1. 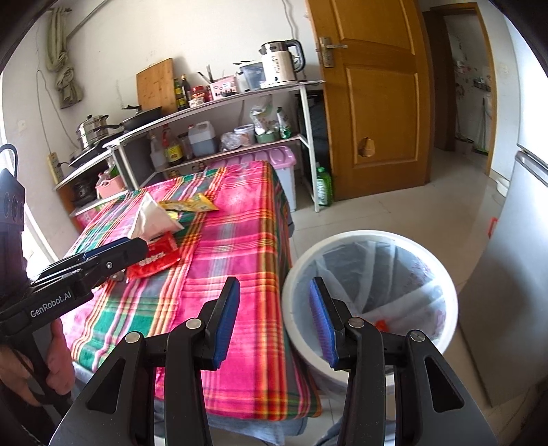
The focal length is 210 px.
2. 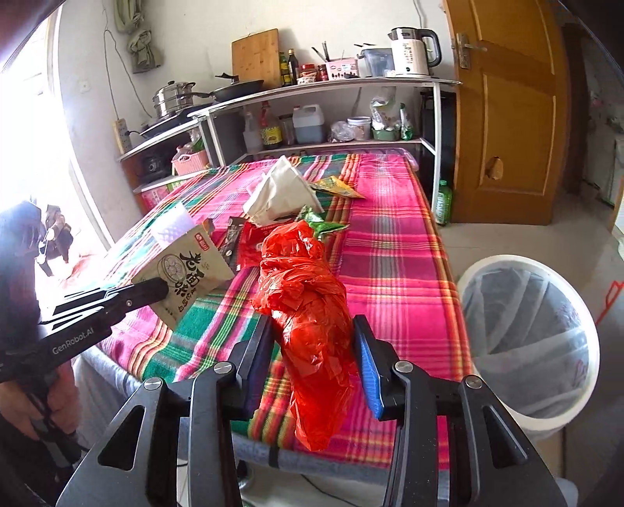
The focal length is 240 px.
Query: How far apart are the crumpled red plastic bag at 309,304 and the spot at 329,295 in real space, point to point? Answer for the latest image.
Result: 1.2 cm
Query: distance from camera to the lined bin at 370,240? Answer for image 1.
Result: 32.2 cm
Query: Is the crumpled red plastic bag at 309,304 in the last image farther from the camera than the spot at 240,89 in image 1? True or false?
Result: false
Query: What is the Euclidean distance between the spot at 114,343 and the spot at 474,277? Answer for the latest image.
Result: 43.6 cm
